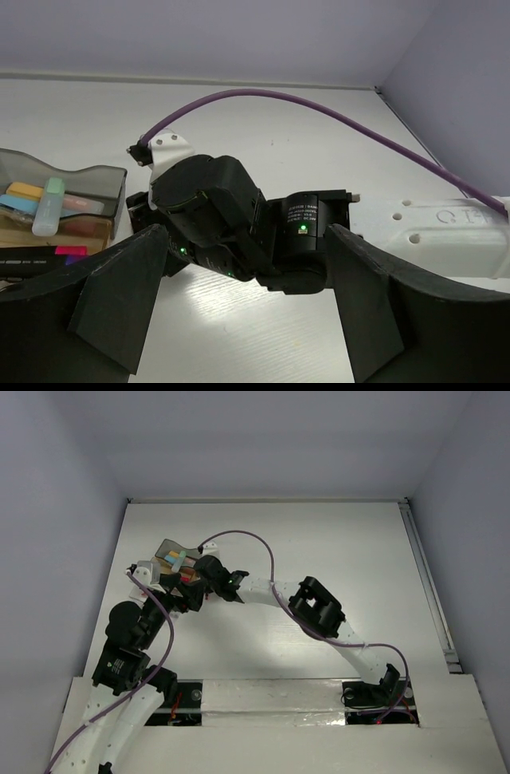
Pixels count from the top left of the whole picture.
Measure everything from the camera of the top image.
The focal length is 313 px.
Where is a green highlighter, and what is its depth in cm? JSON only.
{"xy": [49, 206], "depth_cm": 36.2}
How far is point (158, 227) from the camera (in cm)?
14.0
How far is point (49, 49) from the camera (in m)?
0.558
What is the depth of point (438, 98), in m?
0.846
